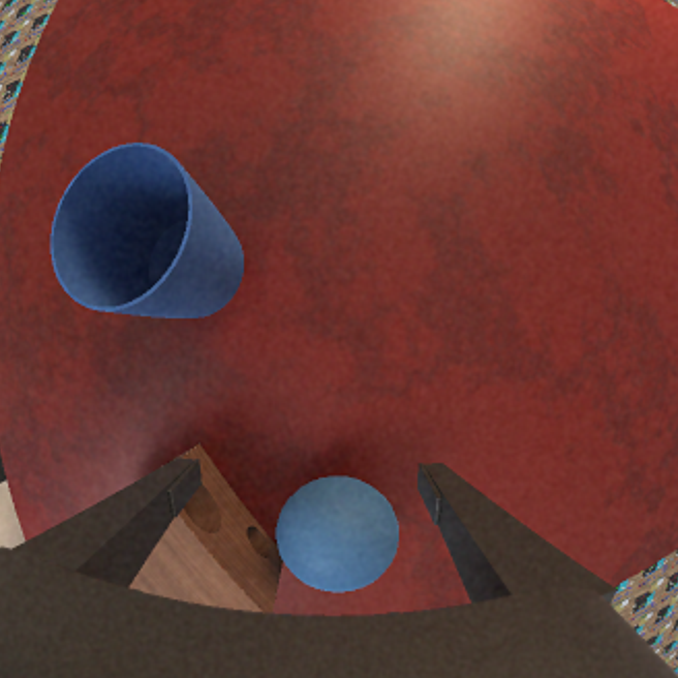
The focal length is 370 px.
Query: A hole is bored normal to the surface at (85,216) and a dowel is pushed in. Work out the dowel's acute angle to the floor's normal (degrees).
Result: 90
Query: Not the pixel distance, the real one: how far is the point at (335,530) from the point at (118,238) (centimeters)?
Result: 18.5
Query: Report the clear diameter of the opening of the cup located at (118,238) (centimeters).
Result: 6.6
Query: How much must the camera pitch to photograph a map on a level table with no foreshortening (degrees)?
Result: 1
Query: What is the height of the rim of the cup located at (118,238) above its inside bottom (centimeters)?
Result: 9.2
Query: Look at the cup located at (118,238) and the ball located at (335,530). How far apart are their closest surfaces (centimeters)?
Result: 10.8
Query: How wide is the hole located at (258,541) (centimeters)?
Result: 2.2
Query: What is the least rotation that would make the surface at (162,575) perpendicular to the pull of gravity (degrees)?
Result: 0
